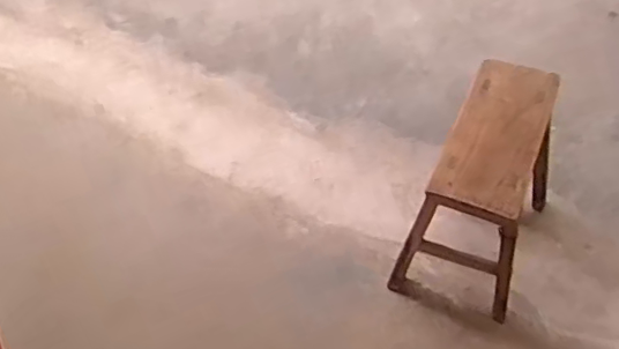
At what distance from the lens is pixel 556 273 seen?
1.115 metres

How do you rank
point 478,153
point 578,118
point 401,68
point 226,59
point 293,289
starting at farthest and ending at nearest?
point 226,59 → point 401,68 → point 578,118 → point 293,289 → point 478,153

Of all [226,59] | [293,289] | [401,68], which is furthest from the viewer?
[226,59]

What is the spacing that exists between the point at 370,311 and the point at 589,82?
707 millimetres

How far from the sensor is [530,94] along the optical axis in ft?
3.433

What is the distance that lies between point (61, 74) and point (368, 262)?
0.914 m

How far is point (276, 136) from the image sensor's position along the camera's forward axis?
4.696 feet

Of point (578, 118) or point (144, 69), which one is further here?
point (144, 69)

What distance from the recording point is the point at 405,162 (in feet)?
4.448

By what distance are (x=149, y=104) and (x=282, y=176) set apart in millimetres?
370

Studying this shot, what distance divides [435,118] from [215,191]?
1.672ft

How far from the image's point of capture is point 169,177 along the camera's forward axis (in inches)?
53.33

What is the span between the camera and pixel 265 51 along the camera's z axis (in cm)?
166.2

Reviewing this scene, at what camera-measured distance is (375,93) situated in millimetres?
1486

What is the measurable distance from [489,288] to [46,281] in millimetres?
799

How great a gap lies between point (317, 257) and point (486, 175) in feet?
1.271

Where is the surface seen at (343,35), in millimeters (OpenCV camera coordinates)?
(85, -334, 1606)

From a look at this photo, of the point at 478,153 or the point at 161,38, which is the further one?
the point at 161,38

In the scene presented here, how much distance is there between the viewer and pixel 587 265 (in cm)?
113.1

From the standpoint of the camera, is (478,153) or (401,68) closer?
(478,153)

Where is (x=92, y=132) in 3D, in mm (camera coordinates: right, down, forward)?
(-464, -87, 1458)

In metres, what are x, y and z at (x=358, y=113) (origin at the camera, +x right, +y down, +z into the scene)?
(0.112, -0.134, 1.468)

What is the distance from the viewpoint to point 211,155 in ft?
4.579
